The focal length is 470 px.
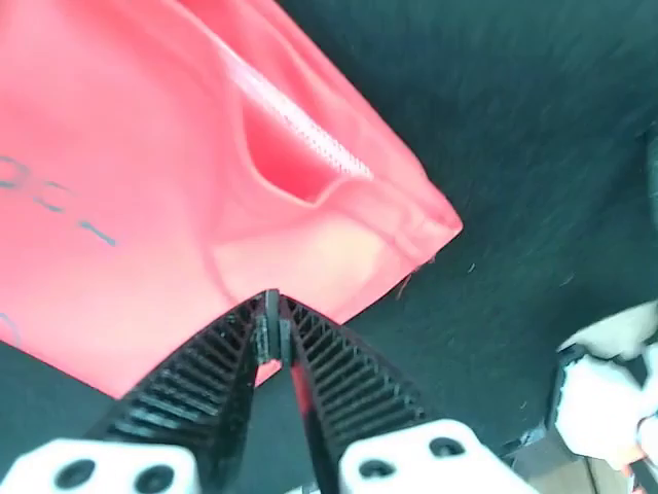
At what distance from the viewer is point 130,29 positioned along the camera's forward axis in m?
0.163

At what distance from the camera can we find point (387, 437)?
3.13 inches

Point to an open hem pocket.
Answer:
(299,154)

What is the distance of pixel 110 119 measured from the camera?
7.05 inches

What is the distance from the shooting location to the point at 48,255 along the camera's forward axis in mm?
212

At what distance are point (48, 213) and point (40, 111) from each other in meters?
0.045

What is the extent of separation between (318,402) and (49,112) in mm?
154

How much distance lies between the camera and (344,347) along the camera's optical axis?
0.344 ft

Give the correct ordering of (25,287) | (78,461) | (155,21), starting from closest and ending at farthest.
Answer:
(78,461)
(155,21)
(25,287)

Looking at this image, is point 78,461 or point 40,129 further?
point 40,129

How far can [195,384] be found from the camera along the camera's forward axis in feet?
0.302

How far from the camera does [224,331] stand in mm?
111

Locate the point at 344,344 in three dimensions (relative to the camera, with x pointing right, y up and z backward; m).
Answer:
(0.006, -0.023, -0.105)

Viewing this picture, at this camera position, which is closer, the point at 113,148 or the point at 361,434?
the point at 361,434

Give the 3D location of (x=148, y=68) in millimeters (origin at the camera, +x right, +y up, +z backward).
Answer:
(-61, 62, -170)

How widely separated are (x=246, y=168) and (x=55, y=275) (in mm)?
107

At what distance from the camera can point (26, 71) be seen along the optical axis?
167mm
